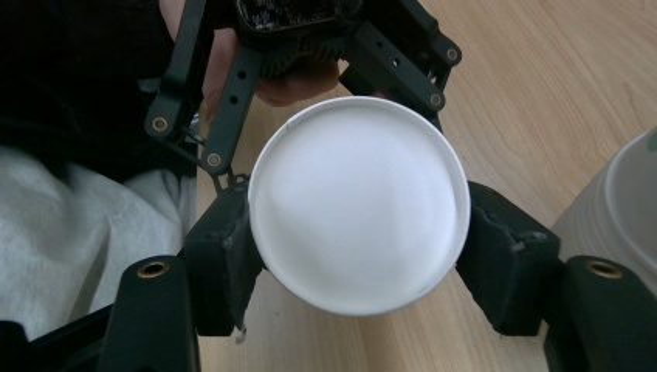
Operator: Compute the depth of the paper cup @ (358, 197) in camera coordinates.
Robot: 3.3 inches
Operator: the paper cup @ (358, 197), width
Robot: 2.1 inches
